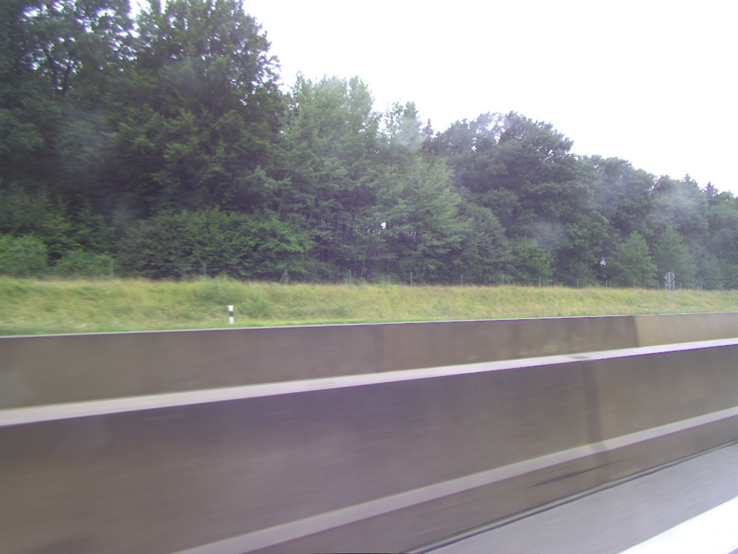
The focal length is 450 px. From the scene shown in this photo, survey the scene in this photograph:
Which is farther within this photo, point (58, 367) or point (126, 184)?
point (126, 184)

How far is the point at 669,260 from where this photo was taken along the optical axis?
72751mm

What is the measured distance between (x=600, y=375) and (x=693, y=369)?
145cm

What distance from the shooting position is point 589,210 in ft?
200

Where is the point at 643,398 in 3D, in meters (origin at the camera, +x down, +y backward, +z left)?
(0.98, -3.84, -2.32)

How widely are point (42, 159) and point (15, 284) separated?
19579mm

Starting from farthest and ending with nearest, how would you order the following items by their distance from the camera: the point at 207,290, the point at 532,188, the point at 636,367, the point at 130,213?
the point at 532,188, the point at 130,213, the point at 207,290, the point at 636,367

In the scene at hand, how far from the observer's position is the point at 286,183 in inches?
1696

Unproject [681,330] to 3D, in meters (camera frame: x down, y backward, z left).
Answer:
(1.11, -9.89, -6.77)

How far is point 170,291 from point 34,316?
21.2 feet

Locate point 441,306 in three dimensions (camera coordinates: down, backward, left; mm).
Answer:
(1982, -31760, -5067)

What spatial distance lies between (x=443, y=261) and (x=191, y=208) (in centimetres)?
2593

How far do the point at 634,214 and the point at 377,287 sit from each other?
65422 mm

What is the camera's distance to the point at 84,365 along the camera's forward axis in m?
4.28

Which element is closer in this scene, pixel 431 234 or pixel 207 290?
pixel 207 290

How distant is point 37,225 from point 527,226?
5317 centimetres

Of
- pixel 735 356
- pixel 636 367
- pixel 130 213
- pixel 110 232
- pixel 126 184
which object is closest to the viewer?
pixel 636 367

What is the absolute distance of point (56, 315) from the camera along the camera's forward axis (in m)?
20.8

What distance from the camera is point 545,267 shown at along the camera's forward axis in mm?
58339

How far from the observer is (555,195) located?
202 ft

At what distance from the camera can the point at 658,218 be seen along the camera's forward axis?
3003 inches

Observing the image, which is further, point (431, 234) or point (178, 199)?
point (431, 234)

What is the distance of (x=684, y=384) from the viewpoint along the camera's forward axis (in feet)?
13.8
